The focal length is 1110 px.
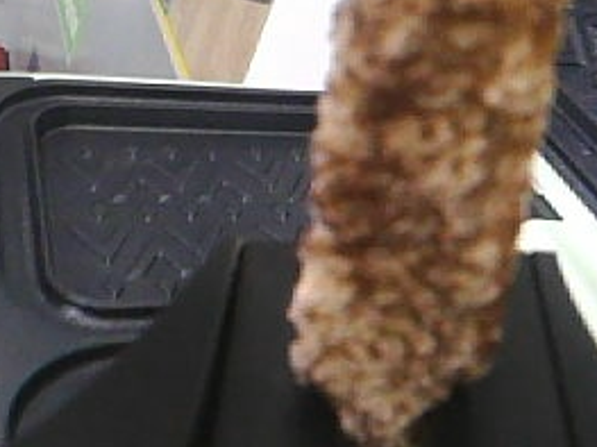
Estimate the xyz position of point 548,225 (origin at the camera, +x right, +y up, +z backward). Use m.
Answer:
(0.073, -0.001, -0.325)

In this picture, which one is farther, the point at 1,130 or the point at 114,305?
the point at 1,130

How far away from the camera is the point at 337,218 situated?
8.3 centimetres

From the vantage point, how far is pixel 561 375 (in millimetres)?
92

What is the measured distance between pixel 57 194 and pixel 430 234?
247 mm

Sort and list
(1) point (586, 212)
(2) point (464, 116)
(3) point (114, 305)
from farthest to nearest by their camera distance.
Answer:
(1) point (586, 212), (3) point (114, 305), (2) point (464, 116)

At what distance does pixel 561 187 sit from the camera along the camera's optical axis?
332mm

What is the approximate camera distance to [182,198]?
0.327 m

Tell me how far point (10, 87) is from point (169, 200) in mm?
63

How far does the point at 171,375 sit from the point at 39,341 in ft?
0.628

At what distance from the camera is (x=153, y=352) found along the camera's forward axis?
9.3 cm

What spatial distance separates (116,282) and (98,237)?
18 mm

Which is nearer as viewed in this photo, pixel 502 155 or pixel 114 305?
pixel 502 155

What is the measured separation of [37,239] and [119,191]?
0.032m

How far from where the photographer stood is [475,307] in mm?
86

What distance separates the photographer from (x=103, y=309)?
0.285m

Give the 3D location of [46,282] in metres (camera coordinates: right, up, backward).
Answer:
(-0.062, -0.014, -0.288)

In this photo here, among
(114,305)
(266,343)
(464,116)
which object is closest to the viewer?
(464,116)

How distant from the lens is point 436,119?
3.00 inches

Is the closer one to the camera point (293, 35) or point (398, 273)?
point (398, 273)

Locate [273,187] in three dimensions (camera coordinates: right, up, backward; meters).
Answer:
(-0.008, 0.011, -0.341)

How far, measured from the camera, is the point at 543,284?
10.6cm

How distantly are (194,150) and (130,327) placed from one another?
0.261ft
